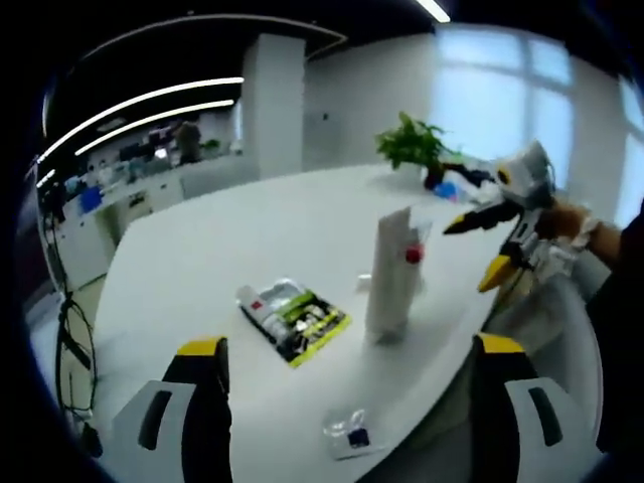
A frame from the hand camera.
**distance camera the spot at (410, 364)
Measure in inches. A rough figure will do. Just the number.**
10

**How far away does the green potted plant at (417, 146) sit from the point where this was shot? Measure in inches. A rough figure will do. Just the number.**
36

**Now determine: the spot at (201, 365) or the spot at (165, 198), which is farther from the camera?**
spot at (165, 198)

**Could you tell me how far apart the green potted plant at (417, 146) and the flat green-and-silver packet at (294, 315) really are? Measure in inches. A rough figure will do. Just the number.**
37

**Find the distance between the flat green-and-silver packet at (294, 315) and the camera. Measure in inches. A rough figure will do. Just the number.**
12

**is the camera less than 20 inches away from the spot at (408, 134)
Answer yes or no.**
No.

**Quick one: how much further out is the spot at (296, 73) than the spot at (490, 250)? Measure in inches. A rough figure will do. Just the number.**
61

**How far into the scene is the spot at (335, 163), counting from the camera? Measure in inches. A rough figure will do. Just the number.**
122

